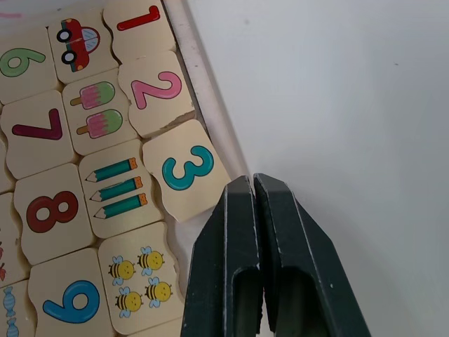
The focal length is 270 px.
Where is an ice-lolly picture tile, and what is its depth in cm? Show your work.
Position in the image: (151, 81)
Edge pixels: (131, 102), (185, 84)
Span in pixels = sqrt((185 - 131)^2 + (102 - 84)^2) = 57 px
Real span: about 2.5 cm
Depth = focal length * real span / span in pixels = 270 * 2.5 / 57 = 11.8 cm
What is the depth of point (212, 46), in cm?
12.5
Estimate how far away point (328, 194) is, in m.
0.108
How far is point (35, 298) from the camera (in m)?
0.102
